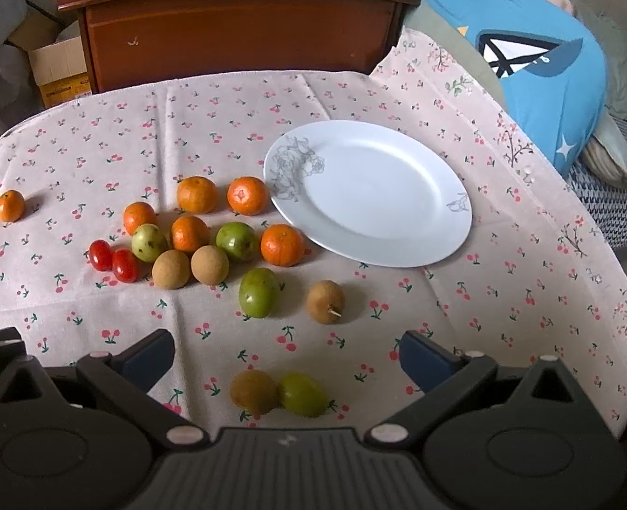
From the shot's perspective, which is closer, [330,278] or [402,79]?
[330,278]

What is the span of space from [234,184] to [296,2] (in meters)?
0.300

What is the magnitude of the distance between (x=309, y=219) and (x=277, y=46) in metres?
0.307

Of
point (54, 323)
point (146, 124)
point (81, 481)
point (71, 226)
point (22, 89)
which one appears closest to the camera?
point (81, 481)

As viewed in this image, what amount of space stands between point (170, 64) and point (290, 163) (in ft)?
0.844

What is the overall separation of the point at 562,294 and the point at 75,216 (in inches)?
18.92

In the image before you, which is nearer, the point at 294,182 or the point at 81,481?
the point at 81,481

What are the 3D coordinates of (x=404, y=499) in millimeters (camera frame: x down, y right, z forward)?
(36, 14, 41)

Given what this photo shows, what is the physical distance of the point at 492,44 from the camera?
307mm

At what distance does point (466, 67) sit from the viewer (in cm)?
35.6

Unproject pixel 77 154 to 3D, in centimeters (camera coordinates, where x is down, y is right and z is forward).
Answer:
(-11.3, -26.1, 31.0)

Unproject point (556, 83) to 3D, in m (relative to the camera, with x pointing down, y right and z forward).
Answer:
(-0.166, 0.245, 0.250)

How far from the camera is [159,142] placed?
335 millimetres

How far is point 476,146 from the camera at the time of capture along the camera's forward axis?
0.371 metres

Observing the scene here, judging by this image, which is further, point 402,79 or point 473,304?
point 402,79

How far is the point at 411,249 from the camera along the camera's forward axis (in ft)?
0.929

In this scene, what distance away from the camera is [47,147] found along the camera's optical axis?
0.311m

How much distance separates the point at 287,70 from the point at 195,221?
0.335 m

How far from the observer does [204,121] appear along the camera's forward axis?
0.365 meters

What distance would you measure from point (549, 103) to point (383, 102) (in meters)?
0.246

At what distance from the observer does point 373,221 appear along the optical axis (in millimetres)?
305

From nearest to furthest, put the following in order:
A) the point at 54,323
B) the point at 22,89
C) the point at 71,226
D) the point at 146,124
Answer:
the point at 54,323 < the point at 71,226 < the point at 146,124 < the point at 22,89

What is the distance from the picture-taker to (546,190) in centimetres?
30.6
